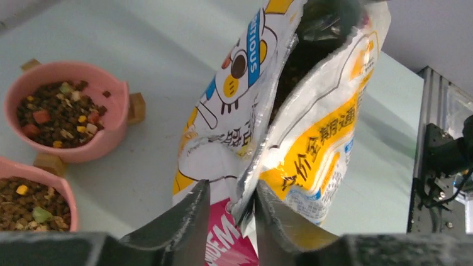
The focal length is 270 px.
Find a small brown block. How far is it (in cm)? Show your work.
Position in the image: (49, 161)
Opposite edges: (36, 157), (65, 169)
Size in the image = √((65 - 36)² + (169 - 157)²) = 31 px
Physical size ≈ 3.5 cm
Distance = focal length × physical size / size in the image = 270 × 3.5 / 31 = 30.5 cm
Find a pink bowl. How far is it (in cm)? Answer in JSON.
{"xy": [63, 70], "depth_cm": 34.4}
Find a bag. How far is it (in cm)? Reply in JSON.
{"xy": [308, 157], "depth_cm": 15.8}
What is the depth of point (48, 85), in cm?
34.2
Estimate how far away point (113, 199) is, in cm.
34.1
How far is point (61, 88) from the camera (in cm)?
34.0
